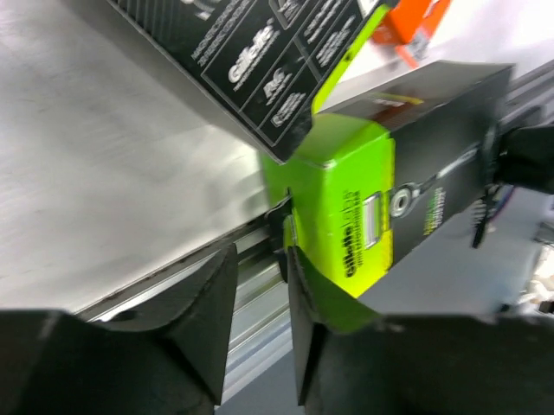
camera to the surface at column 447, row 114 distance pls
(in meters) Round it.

0.19 meters.

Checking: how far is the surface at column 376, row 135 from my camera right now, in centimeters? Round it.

16 centimeters.

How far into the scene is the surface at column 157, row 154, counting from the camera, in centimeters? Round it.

15 centimeters.

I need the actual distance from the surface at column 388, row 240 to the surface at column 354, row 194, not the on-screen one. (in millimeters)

53 millimeters.

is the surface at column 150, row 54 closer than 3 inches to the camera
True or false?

False.

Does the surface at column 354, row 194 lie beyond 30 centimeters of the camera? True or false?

False.

